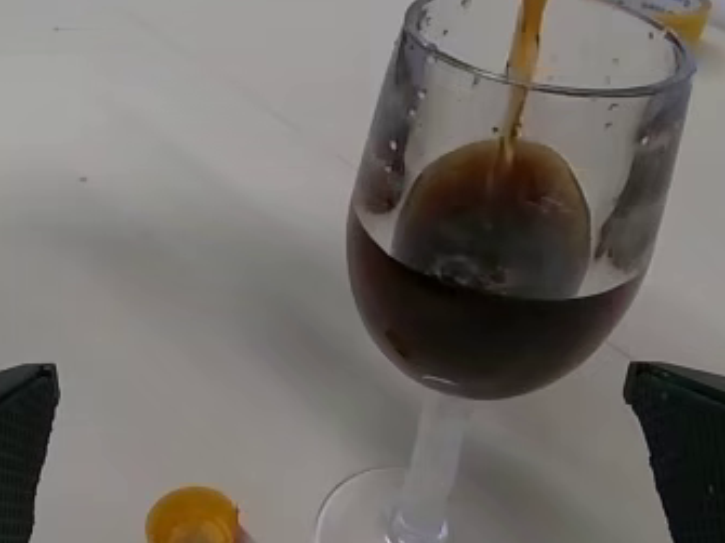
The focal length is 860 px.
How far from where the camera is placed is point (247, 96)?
0.578 m

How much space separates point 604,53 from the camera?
8.31 inches

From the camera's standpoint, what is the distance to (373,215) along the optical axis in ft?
0.711

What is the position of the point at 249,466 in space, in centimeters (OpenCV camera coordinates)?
(-4.3, 7.5, 32.2)

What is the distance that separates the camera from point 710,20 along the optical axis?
0.738 metres

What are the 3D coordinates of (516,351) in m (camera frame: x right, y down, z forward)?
(0.037, 0.020, 0.212)

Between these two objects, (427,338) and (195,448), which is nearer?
(427,338)

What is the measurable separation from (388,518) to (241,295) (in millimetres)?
140

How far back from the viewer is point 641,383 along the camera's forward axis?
105mm

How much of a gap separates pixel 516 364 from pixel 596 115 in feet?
0.208

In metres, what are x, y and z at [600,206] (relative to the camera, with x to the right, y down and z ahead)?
(0.053, -0.014, 0.200)

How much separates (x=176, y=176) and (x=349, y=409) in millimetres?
203

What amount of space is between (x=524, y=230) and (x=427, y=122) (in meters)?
0.033

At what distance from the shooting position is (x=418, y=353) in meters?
0.220

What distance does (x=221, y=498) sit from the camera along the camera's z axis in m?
0.281

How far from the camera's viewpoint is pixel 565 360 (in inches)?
8.69

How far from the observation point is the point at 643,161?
0.199 m

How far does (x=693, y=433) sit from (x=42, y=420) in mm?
71

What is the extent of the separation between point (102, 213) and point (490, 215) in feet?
0.990
